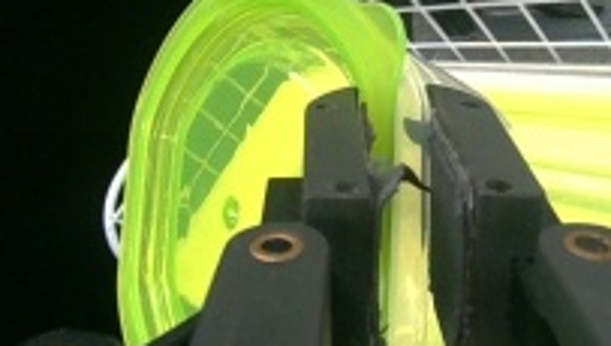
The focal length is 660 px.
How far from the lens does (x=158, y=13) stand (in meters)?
1.215

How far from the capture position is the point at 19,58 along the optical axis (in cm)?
108.7

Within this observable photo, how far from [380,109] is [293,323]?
0.067m

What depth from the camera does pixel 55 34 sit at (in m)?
1.115

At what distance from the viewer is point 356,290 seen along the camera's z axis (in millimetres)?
85

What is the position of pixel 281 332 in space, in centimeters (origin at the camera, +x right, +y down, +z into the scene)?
(-0.2, 1.5, 6.5)

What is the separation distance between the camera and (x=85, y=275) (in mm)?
1213

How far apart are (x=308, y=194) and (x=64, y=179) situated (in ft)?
3.806

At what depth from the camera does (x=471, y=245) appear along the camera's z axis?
8.2 centimetres

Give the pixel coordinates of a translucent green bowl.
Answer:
(245, 139)

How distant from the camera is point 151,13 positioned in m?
1.208

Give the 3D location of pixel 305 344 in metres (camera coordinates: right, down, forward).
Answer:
(0.000, 0.016, 0.063)

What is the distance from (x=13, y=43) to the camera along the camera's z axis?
1077 mm
